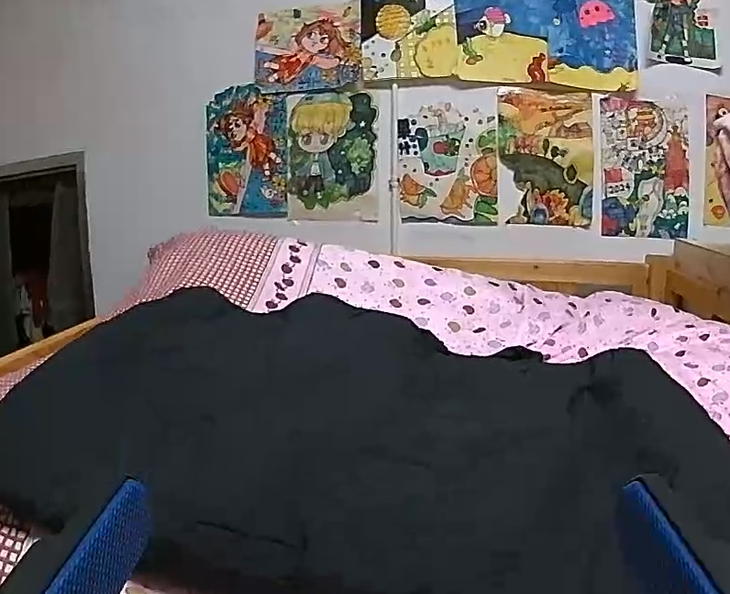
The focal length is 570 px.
Depth estimate for the point at (244, 293), please. Use meters. Answer in JSON. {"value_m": 0.79}
Let me know the depth of the point at (395, 85). Use meters. Answer in JSON. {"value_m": 1.43}
Which is closest to the camera between the point at (154, 5) and the point at (557, 586)? Answer in JSON. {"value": "point at (557, 586)"}
Find the real distance, not the image one, between the point at (244, 293) and the point at (154, 5). Use meters. Answer in JSON. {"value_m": 1.26}
So how far away from us is the point at (41, 394) in this picture, in meters? Answer in JSON. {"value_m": 0.35}
Give the depth of the point at (292, 229) relative to the camera. Use meters. Answer in JSON. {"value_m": 1.56}
Tell me the distance between the point at (292, 229) and the point at (395, 85). Use meters. Answer in JSON. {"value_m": 0.48}
Roughly how far is the point at (169, 215) from the point at (41, 394) in the actual scene, in meters? Answer in JSON. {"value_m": 1.37}
